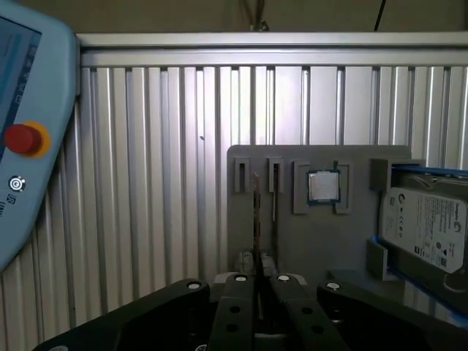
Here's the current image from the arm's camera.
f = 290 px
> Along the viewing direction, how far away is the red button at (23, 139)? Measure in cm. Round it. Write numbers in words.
twenty-eight centimetres
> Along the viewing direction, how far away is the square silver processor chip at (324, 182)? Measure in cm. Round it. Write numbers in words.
thirty-one centimetres
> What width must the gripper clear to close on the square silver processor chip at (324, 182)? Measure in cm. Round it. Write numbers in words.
three centimetres
